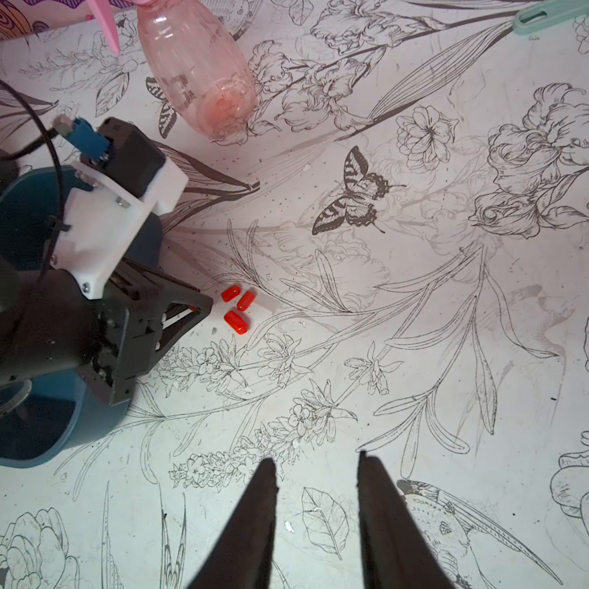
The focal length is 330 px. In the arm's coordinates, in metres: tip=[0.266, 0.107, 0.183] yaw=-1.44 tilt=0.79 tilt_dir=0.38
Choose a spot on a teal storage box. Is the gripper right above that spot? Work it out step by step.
Teal storage box: pixel (23, 439)
Going straight down, the gripper lands at: (374, 427)
Error right in the picture ≈ -0.311 m
Error up in the picture ≈ -0.015 m
Picture right, in the arm's axes = (cos(yaw), sin(yaw)) = (cos(-1.44), sin(-1.44)) = (0.130, -0.991)
Picture up, in the arm's axes = (-sin(yaw), cos(yaw)) = (0.991, 0.130)
Move = error right × picture right + error up × picture up = -0.311 × (0.130, -0.991) + (-0.015) × (0.991, 0.130) = (-0.055, 0.306) m
Target = tip + move = (0.266, 0.107) + (-0.055, 0.306) = (0.211, 0.413) m
Length of the move = √((-0.055)² + 0.306²) = 0.311 m
Lined up (within 0.02 m)? 0.311 ≥ 0.02, so no
